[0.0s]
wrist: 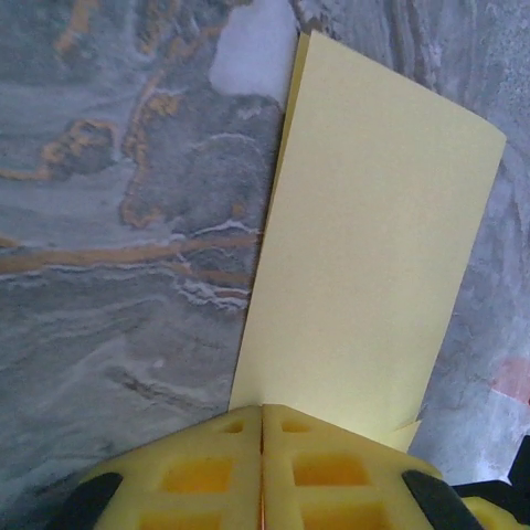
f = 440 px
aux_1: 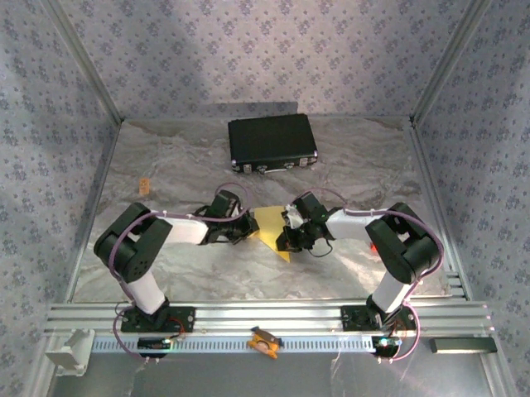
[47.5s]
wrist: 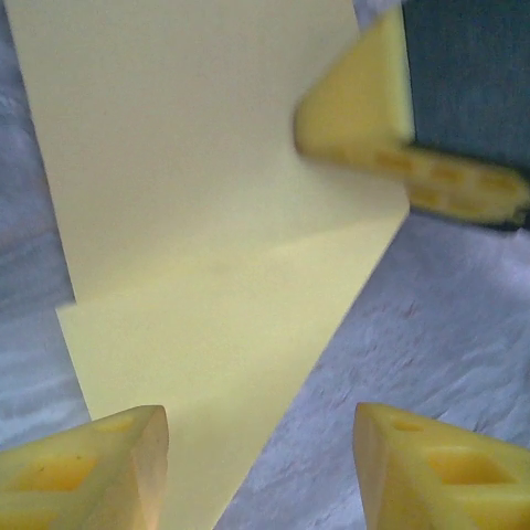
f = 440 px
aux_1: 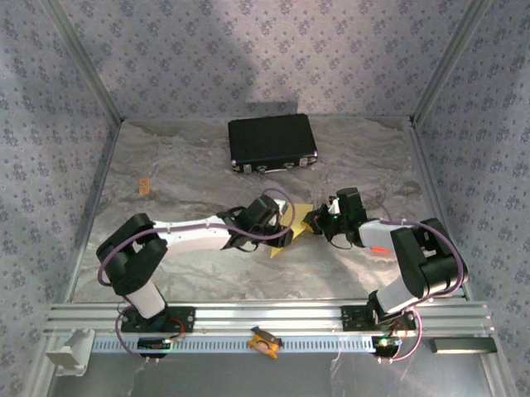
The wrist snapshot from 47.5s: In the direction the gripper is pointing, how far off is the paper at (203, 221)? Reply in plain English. The remaining forward travel before the fingers are even with the paper at (203, 221) is 2 inches.
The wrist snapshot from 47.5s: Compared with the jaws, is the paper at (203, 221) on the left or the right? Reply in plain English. Relative to the gripper, the paper at (203, 221) is on the left.
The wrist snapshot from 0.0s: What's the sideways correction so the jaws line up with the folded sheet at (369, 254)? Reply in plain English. Compared with the fingertips, the folded sheet at (369, 254) sits off to the side by 1 inch to the right.
